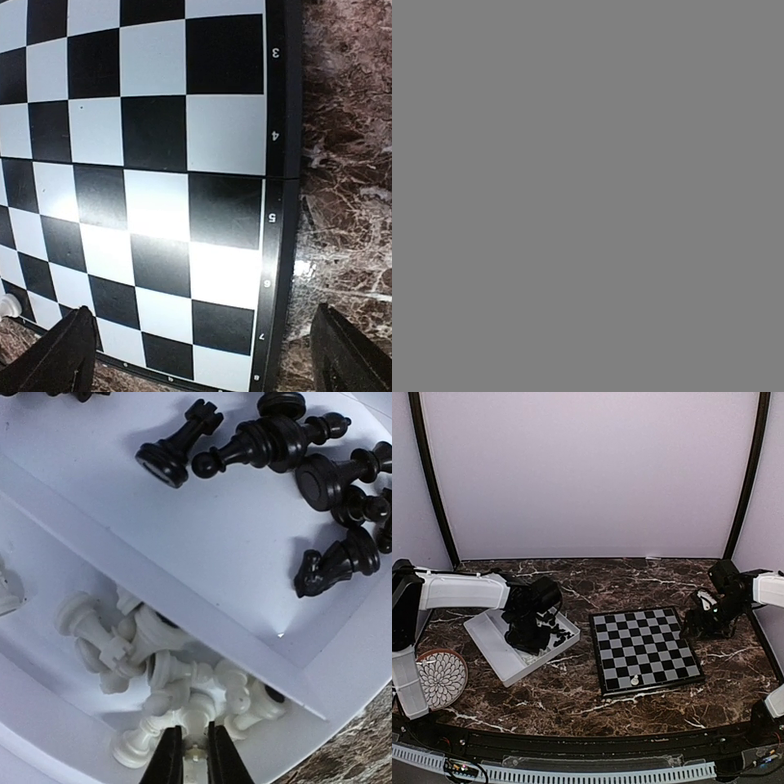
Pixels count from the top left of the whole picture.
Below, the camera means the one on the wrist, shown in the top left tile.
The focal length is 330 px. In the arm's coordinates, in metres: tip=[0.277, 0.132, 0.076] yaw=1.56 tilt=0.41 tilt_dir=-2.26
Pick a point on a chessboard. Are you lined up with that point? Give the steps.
Chessboard: at (153, 122)
Where the gripper would land: (240, 260)
Offset right in the image: about -0.039 m
Offset up in the image: about 0.059 m
Image right, in the arm's axes = (cos(yaw), sin(yaw)) = (cos(1.56), sin(1.56)) = (0.011, 1.000)
Image up, in the arm's axes = (-sin(yaw), cos(yaw)) = (-1.000, 0.011)
Move = offset right * image right + offset up * image up = -0.039 * (0.011, 1.000) + 0.059 * (-1.000, 0.011) = (-0.059, -0.038) m
Goal = tip + move = (0.277, 0.132) + (-0.059, -0.038) = (0.218, 0.094) m
Length of the move = sqrt((-0.059)^2 + (-0.038)^2) = 0.070 m
Lined up (within 0.02 m)? 0.070 >= 0.02, so no
